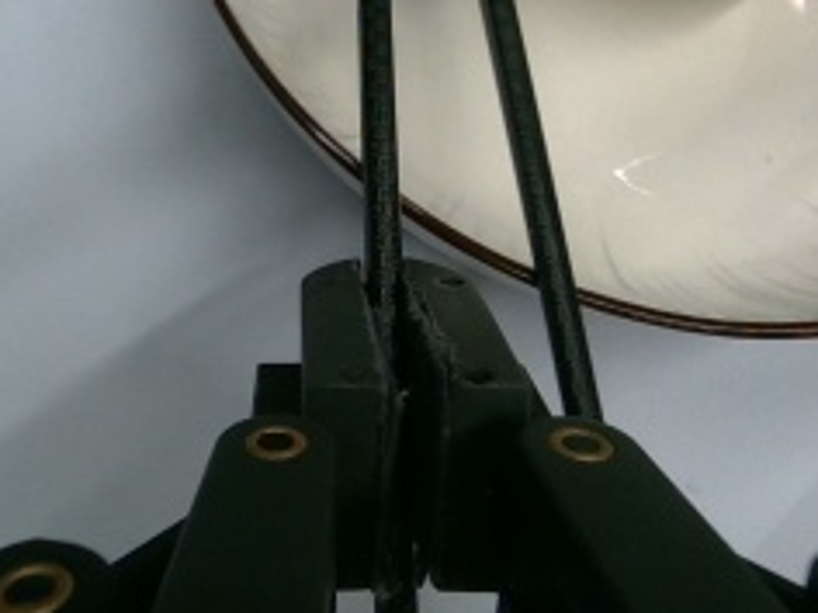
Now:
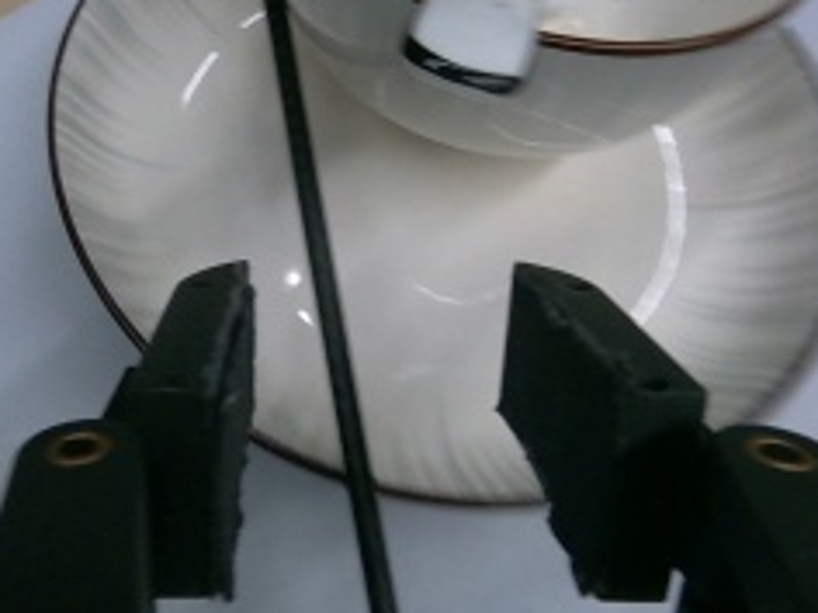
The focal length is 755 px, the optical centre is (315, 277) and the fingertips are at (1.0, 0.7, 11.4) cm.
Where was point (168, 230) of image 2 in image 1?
[302, 15]
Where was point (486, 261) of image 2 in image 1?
[652, 109]
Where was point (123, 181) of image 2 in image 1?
out of view
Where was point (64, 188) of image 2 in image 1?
out of view
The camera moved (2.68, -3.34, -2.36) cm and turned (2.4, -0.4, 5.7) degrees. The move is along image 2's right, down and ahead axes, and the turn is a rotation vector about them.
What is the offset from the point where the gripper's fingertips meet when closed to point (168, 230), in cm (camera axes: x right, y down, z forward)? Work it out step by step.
Same point in image 1: (302, 15)
Lens distortion: small
Corrected for the turn = (302, 15) rotated by (-2.4, 0.4, -5.7) degrees = (283, 52)
Shift in y = 52 − 230 = -178 px
Pixels from centre = 52 − 277 = -225 px
Depth = (focal length × move down − pixels from centre × move ahead) / shift = (755 × (-3.34) − (-225) × (-2.36)) / (-178) = (-2521.7 − 531) / (-178) = -3052.7 / (-178) = 17.1 cm
Right of the camera = (x − centre x) × depth / focal length = (168 − 315) × 17.1 / 755 = -3.3 cm
Down from the camera = (y − centre y) × depth / focal length = (230 − 277) × 17.1 / 755 = -1.1 cm
Offset = (right, down, depth) − fingertips = (-3.3, -1.1, 17.1) − (1.0, 0.7, 11.4) = (-4.3, -1.8, 5.7) cm
Is that point where the fingertips would close? no
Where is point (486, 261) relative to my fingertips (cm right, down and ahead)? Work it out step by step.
Same point in image 1: (652, 109)
Lens distortion: small
Corrected for the turn = (652, 109) rotated by (-2.4, 0.4, -5.7) degrees = (638, 109)
Shift in x = 638 − 486 = 152 px
Pixels from centre = 638 − 315 = 323 px
Depth = (focal length × move right − pixels from centre × move ahead) / shift = (755 × 2.68 − 323 × (-2.36)) / 152 = (2023.4 − (-762.28)) / 152 = 2785.68 / 152 = 18.3 cm
Right of the camera = (x − centre x) × depth / focal length = (486 − 315) × 18.3 / 755 = 4.1 cm
Down from the camera = (y − centre y) × depth / focal length = (261 − 277) × 18.3 / 755 = -0.4 cm
Offset = (right, down, depth) − fingertips = (4.1, -0.4, 18.3) − (1.0, 0.7, 11.4) = (3.1, -1.1, 6.9) cm
Is that point where the fingertips would close? no
